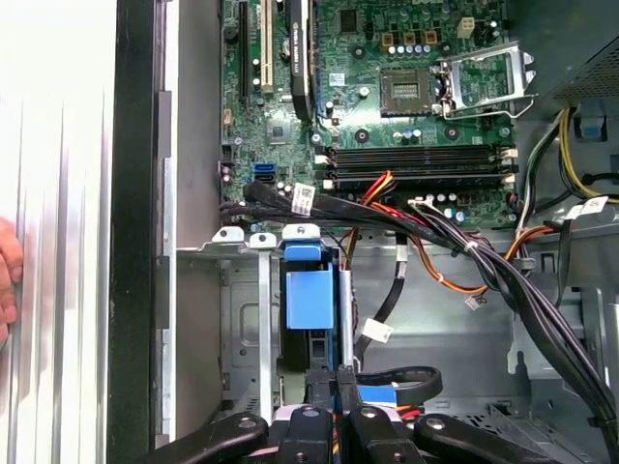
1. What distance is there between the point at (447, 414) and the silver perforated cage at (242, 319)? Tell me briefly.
Approximately 18.4 centimeters.
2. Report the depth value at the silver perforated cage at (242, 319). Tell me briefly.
Maybe 32.4 centimeters.
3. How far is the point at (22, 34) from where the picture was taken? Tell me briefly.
Close to 36.6 centimeters.
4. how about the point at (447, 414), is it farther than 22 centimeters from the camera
yes
